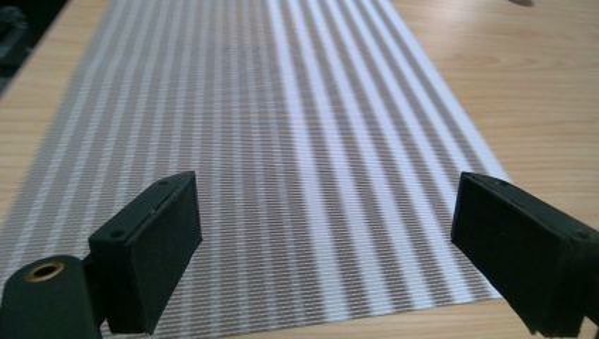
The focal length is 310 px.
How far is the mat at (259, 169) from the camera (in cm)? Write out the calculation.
Actual size ≈ 30.0 cm
Edges: (31, 169), (502, 169)
Size in pixels = 502 - 31 = 471 px
Depth = focal length × actual size / size in pixels = 310 × 30.0 / 471 = 19.7 cm
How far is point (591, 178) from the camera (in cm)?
23.0
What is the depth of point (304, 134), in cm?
21.3
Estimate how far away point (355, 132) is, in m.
0.22
